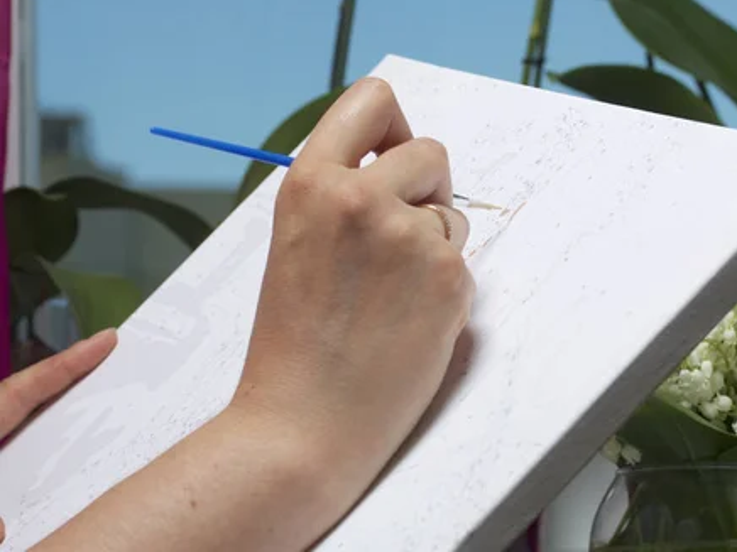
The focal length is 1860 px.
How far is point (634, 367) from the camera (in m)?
0.579
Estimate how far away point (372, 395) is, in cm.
59.8
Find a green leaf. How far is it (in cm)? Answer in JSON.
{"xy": [705, 49], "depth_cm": 105.6}
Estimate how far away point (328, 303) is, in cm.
60.4
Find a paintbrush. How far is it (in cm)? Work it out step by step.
Pixel: (271, 157)
Edge pixels: (152, 130), (501, 208)
Size in pixels = √((501 - 152)² + (208 - 130)²) = 358 px
Physical size ≈ 12.8 cm
Distance from the camera = focal length · physical size / size in pixels = 1860 · 12.8 / 358 = 66.5 cm
